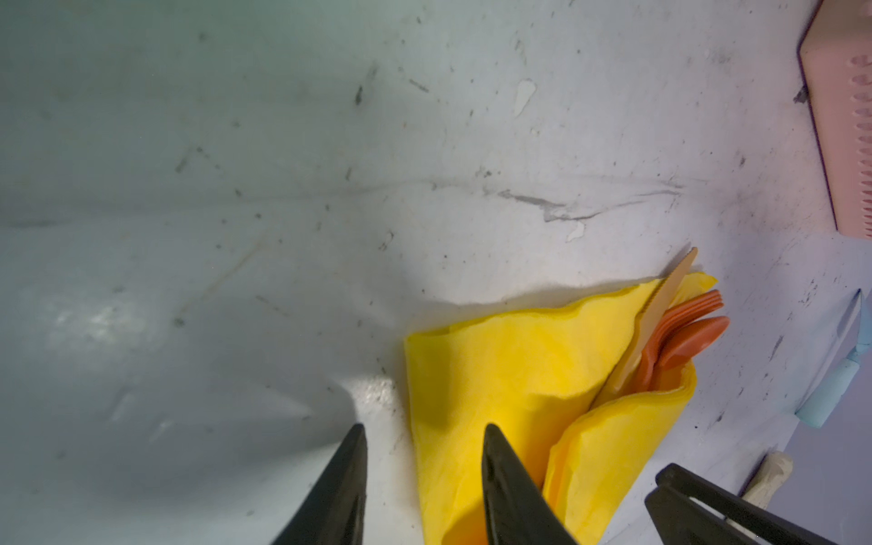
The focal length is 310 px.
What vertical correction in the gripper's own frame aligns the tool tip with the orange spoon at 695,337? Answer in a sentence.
The gripper should go 2.0 centimeters down.
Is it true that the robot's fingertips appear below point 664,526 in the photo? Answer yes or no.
No.
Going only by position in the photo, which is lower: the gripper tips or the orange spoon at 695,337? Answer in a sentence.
In the photo, the gripper tips appear lower than the orange spoon at 695,337.
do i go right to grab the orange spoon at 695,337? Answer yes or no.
yes
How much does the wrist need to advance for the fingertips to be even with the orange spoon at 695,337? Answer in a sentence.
The orange spoon at 695,337 is 7.2 centimeters ahead.
